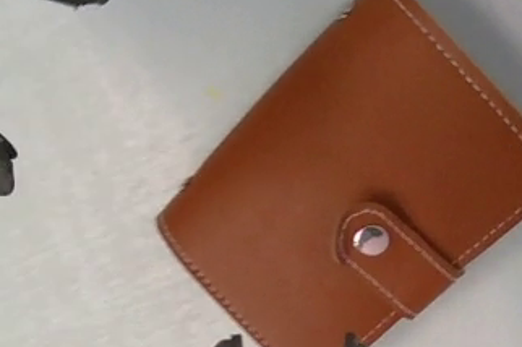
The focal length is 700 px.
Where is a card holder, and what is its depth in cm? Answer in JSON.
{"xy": [380, 167], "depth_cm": 20.0}
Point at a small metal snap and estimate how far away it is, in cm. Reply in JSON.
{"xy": [370, 237], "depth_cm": 20.3}
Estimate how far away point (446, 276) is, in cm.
20.4
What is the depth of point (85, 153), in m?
0.244
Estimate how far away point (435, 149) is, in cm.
19.6
